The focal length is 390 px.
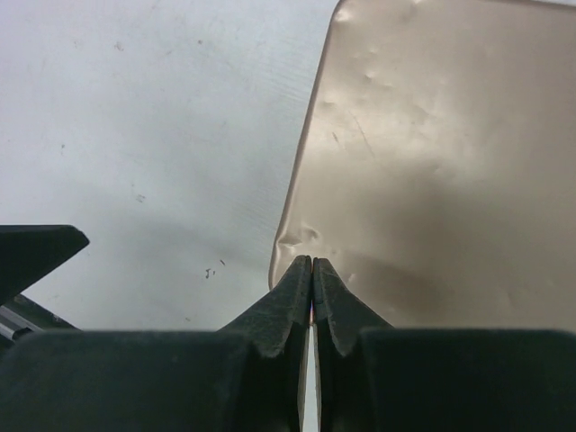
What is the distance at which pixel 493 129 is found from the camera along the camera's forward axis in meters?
0.18

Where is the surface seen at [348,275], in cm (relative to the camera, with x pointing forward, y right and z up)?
(20.7, 3.3, -3.2)

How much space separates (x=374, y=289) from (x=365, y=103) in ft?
0.32

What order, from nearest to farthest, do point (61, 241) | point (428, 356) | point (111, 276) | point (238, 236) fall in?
point (428, 356)
point (61, 241)
point (238, 236)
point (111, 276)

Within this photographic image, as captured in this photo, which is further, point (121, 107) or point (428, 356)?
point (121, 107)

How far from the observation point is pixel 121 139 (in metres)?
0.33

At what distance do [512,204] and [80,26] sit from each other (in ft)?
1.13

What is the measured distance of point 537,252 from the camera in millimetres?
177

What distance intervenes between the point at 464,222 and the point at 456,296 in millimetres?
38

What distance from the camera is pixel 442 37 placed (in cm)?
18.1

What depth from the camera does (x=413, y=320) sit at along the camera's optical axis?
19.8cm

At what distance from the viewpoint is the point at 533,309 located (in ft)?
0.59

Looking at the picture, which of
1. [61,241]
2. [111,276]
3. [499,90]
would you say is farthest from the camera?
[111,276]

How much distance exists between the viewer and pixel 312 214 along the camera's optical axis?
21.0cm

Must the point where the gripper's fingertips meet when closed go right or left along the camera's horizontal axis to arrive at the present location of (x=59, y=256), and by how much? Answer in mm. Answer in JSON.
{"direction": "left", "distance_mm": 125}

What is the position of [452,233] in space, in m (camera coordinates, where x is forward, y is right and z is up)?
(0.189, 0.082, -0.009)

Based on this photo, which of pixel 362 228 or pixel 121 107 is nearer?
pixel 362 228

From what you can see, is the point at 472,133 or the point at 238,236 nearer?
the point at 472,133

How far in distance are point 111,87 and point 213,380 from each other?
0.34 metres

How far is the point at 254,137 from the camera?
0.946 ft

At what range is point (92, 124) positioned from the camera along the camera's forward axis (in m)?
0.33

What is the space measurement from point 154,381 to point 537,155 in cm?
19.5

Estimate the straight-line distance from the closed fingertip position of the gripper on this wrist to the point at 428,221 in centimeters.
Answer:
7.7

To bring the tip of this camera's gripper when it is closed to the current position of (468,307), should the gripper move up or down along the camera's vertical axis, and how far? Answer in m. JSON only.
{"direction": "down", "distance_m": 0.028}

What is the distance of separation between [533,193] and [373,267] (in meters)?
0.09

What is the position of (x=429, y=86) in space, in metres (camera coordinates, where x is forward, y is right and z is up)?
(0.186, 0.070, 0.063)

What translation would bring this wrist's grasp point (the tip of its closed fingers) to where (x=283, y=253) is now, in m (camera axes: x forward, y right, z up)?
(0.066, -0.011, -0.002)
